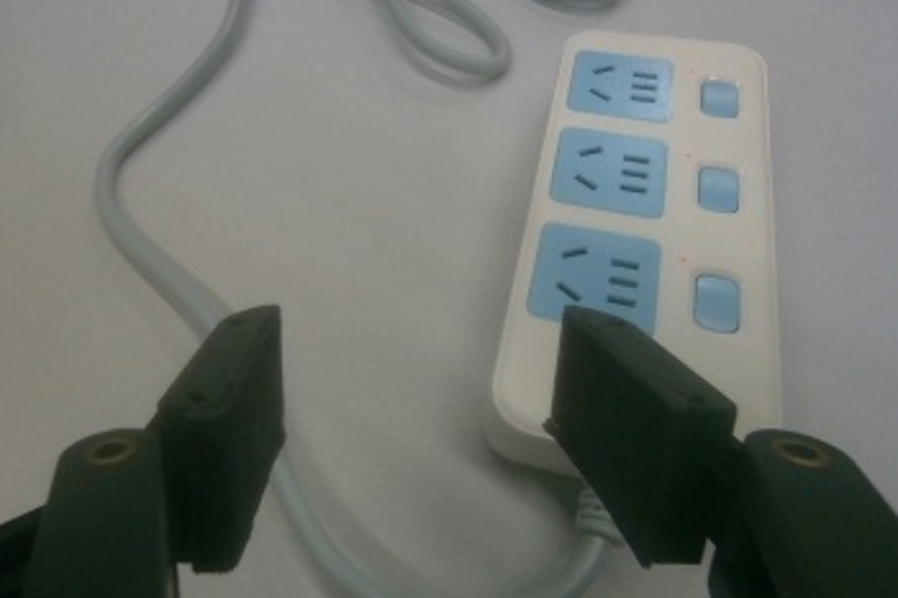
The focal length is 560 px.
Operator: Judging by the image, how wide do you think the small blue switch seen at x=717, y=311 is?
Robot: 0.012 m
